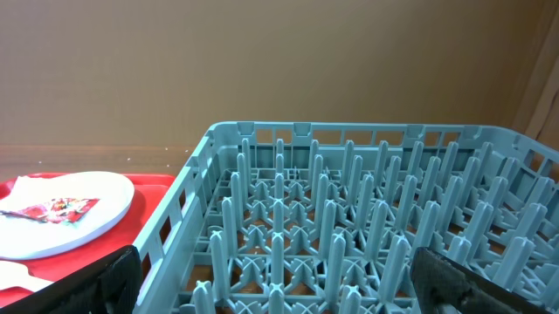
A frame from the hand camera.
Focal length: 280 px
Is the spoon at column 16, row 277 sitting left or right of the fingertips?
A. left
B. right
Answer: A
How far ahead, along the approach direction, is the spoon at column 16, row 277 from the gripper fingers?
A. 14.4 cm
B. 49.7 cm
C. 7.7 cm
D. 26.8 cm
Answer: A
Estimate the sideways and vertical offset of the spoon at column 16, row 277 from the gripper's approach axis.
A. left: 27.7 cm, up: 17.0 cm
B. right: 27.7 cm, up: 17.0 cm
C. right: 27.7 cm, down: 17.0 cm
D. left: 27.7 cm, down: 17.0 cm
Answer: D
